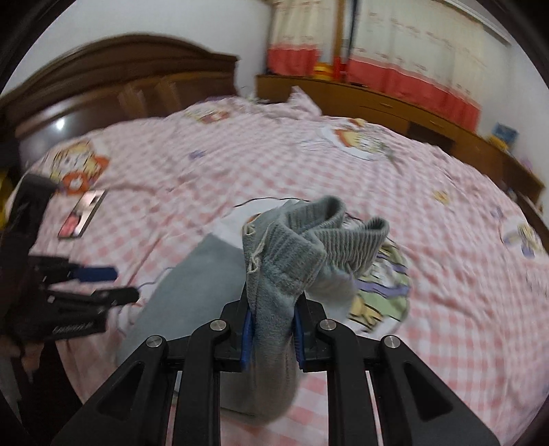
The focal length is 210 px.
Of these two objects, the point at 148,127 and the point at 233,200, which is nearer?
the point at 233,200

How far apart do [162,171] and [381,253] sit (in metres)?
0.509

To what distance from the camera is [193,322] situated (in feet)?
0.616

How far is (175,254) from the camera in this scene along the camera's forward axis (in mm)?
272

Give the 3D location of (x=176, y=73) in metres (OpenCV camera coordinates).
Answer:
(-0.613, -0.980, 0.944)

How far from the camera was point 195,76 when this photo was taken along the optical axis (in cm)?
108.5

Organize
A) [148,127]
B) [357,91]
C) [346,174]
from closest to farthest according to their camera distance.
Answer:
[346,174]
[148,127]
[357,91]

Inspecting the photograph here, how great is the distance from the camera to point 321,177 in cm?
46.9

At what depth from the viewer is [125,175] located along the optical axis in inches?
16.61

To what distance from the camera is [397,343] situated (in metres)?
0.061

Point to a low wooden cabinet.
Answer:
[395, 106]

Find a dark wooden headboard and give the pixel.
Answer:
(113,79)

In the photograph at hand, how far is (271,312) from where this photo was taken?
0.091 metres

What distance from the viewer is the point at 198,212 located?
1.222 feet

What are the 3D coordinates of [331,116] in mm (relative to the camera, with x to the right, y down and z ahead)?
(584, -1179, 1895)

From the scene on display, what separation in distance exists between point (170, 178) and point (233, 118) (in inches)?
17.70

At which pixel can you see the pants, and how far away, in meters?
(275, 274), 0.097 meters

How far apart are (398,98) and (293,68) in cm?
114.5

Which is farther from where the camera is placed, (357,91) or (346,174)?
(357,91)

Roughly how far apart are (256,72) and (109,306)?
254.0 centimetres
